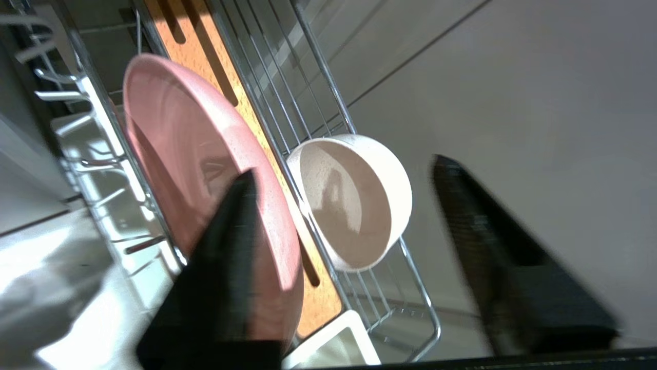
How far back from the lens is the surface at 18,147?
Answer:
I'd estimate 15.0 inches.
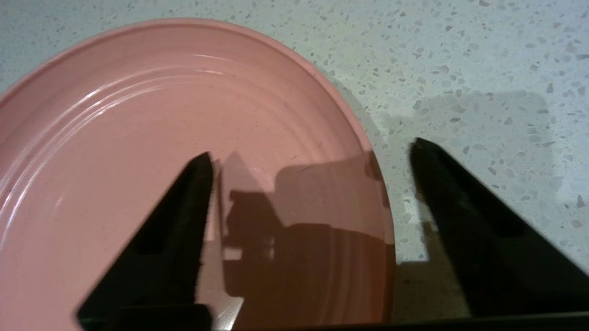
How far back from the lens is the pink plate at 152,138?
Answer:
I'd estimate 5.9 inches.
